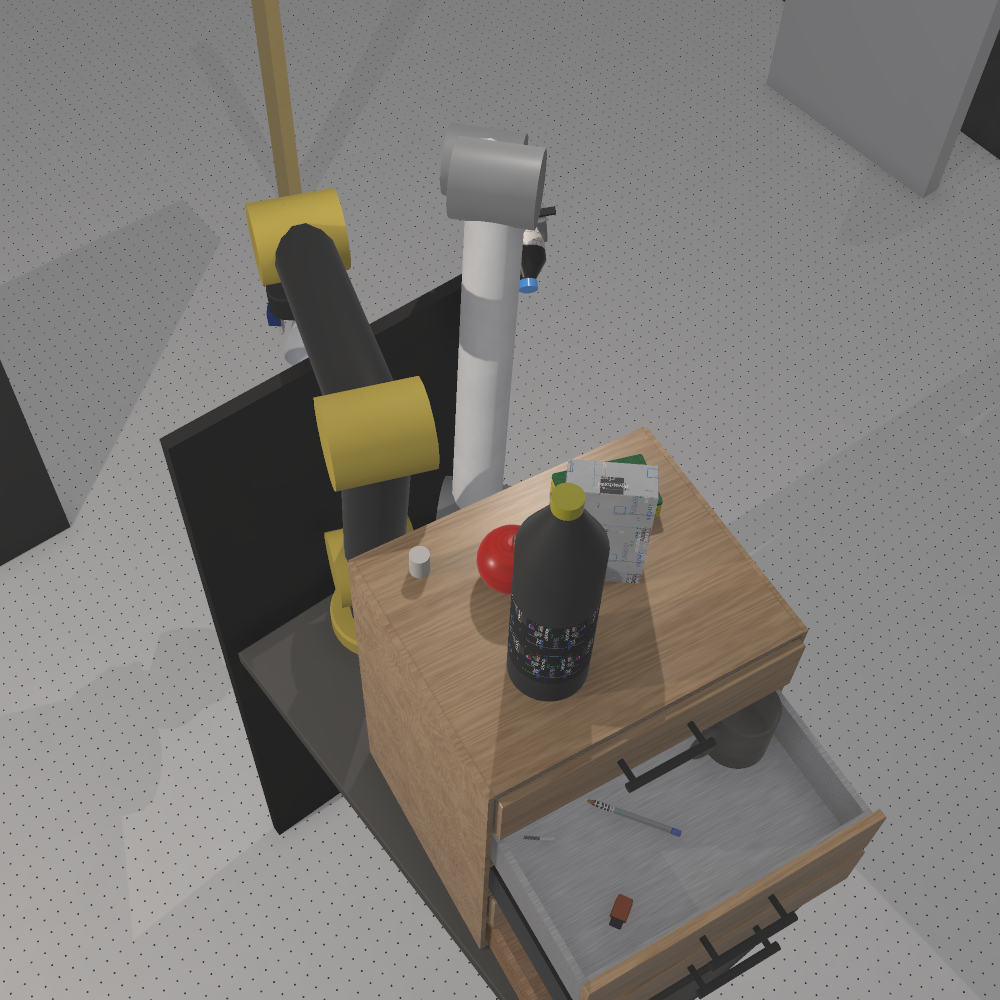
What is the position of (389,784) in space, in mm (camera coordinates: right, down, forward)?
(-154, 397, 1865)

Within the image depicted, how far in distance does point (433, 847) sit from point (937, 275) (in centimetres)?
242.8

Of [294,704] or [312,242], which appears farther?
[294,704]

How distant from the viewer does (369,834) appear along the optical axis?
2.62 metres

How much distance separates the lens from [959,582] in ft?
9.84

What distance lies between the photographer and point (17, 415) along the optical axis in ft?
8.76

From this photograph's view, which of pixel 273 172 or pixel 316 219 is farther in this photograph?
pixel 273 172

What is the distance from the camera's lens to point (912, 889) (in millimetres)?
2591

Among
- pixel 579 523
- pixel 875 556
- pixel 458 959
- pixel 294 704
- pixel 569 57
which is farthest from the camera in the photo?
pixel 569 57

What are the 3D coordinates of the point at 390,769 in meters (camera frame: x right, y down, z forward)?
(-0.148, 0.363, 1.805)

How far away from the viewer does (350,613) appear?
1.99 m

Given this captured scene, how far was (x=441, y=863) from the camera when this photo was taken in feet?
5.72

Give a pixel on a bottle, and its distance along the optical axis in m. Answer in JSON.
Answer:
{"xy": [556, 596], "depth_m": 1.226}

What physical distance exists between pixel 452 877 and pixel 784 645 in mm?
547

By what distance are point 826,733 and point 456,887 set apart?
128.9 centimetres

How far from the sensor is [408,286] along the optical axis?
3.47 metres

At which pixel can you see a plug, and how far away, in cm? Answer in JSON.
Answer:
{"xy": [620, 911], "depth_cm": 146.4}

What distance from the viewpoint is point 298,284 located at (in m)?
1.66

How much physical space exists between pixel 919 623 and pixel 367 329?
178.0 centimetres
